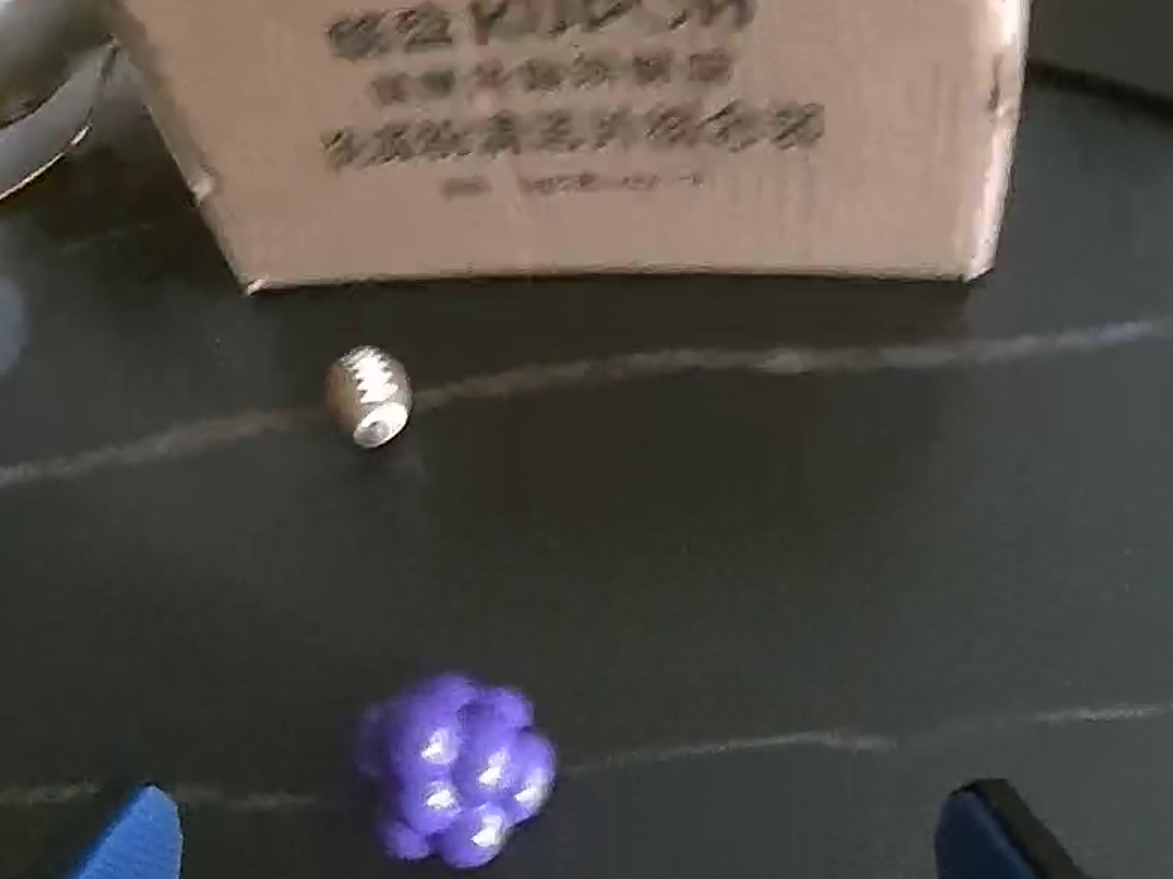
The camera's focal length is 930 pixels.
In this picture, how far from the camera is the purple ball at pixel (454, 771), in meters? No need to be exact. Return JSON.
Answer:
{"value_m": 0.16}
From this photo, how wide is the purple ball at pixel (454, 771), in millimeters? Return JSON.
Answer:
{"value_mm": 35}
